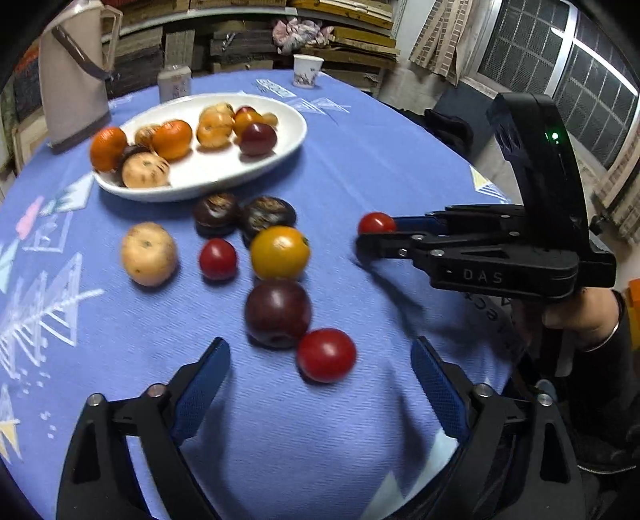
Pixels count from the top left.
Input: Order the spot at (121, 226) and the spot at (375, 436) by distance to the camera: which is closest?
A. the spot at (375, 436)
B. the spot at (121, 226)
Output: A
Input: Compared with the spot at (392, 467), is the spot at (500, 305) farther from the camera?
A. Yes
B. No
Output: A
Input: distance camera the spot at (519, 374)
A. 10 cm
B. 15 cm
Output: B
